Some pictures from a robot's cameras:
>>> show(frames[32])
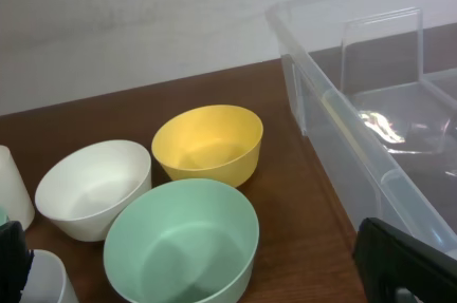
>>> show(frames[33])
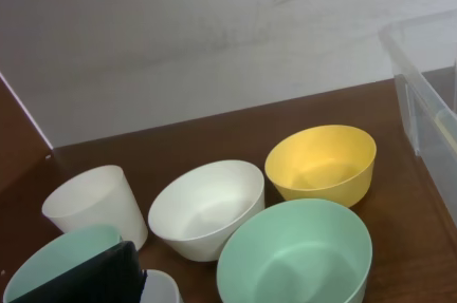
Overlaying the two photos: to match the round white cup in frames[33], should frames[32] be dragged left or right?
right
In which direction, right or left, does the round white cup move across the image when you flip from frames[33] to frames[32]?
left
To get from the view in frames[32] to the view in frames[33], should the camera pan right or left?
left
